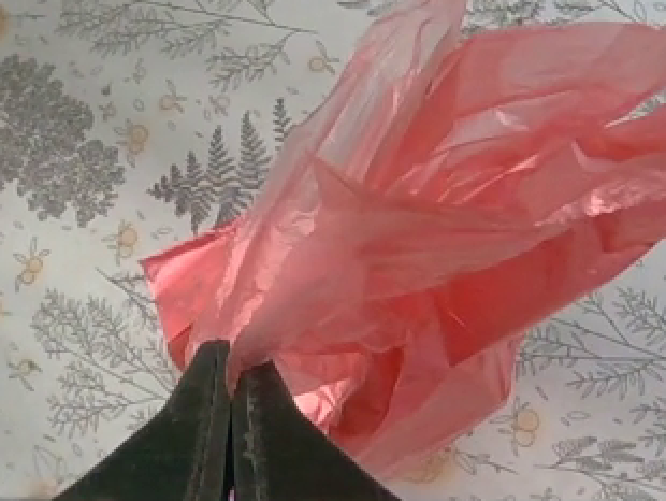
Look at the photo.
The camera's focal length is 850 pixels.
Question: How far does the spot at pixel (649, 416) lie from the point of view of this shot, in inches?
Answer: Roughly 15.0 in.

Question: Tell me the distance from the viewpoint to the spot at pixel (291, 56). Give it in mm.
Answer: It's roughly 459 mm from the lens.

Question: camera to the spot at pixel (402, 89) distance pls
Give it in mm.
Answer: The spot at pixel (402, 89) sits about 160 mm away.

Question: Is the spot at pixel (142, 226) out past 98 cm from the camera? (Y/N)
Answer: N

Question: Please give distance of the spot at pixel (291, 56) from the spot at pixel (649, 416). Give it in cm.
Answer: Straight line: 25.1 cm.

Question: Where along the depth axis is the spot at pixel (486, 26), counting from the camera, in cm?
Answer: Depth: 43.6 cm.

